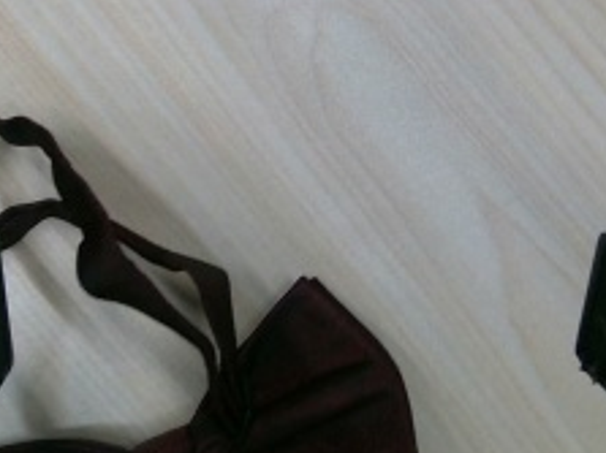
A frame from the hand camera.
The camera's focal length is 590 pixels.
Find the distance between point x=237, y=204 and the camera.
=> 165 millimeters
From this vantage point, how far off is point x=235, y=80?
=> 166 millimeters
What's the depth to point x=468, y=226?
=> 178 millimeters
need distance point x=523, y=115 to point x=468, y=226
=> 37 millimeters
